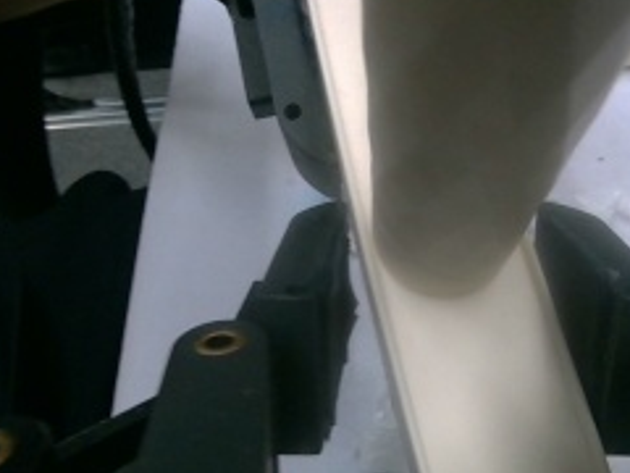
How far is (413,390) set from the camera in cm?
8.3

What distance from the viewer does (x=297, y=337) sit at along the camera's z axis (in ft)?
0.252

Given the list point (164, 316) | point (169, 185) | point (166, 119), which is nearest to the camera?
point (164, 316)

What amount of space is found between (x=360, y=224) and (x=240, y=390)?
0.041 meters

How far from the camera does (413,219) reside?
81mm

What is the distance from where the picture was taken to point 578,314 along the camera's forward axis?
82 millimetres

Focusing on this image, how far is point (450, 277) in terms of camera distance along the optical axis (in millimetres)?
87

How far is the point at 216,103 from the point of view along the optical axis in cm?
32.5

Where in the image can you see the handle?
(481, 74)

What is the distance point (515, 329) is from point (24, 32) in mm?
406

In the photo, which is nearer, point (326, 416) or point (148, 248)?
point (326, 416)

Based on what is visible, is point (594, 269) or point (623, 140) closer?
point (594, 269)

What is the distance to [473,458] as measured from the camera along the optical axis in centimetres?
7.7

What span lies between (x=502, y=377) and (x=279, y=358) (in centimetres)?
3.3

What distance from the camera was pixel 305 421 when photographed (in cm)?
7.9

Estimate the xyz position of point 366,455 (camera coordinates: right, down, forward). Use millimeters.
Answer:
(17, 73, 189)

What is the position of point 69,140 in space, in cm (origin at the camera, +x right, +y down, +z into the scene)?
(-50.9, -20.2, 128.0)

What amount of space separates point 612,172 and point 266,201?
16.9cm
